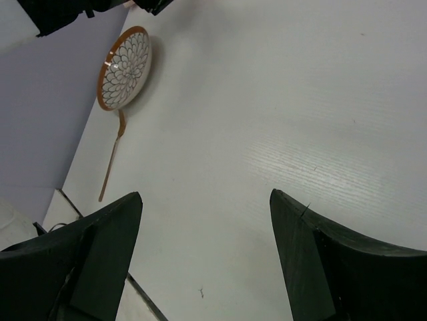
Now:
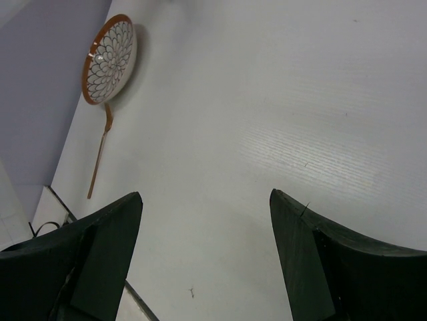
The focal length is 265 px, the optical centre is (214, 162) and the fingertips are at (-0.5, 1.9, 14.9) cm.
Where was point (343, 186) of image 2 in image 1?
[350, 189]
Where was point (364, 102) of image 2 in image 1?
[370, 110]
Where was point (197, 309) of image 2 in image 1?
[206, 309]
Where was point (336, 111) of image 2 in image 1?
[344, 118]
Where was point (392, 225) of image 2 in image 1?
[398, 226]
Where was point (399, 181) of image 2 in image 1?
[404, 184]
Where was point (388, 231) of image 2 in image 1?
[394, 232]
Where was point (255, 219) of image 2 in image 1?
[263, 230]
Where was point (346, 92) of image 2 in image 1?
[354, 101]
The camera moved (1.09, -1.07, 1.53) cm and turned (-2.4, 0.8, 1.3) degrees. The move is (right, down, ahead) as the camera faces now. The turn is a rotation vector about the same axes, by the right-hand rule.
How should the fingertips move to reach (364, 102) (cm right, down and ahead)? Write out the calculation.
Same point in image 1: (370, 110)
Lens distortion: small
With the camera's turn undone = (370, 110) rotated by (2.4, -0.8, -1.3) degrees = (365, 95)
Shift in y = 95 - 102 = -7 px, too small to triangulate
Estimated depth: about 26.2 cm
Right of the camera: about 15.0 cm
Down from the camera: about -6.0 cm
Offset = (right, down, depth) - fingertips = (15.0, -6.0, 26.2) - (-0.5, 1.9, 14.9) = (15.5, -7.9, 11.3) cm
Between the fingers? no
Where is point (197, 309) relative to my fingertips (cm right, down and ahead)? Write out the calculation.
Same point in image 1: (206, 309)
Lens distortion: small
With the camera's turn undone = (206, 309) rotated by (2.4, -0.8, -1.3) degrees = (206, 295)
Shift in y = 295 - 309 = -14 px
Pixels from centre = 295 - 162 = 133 px
Depth = (focal length * move down - pixels from centre * move ahead) / shift = (265 * (-1.07) - 133 * 1.53) / (-14) = (-283.55 - 203.49) / (-14) = -487.04 / (-14) = 34.8 cm
Right of the camera: about -2.3 cm
Down from the camera: about 19.5 cm
Offset = (right, down, depth) - fingertips = (-2.3, 19.5, 34.8) - (-0.5, 1.9, 14.9) = (-1.8, 17.6, 19.9) cm
Between the fingers? no
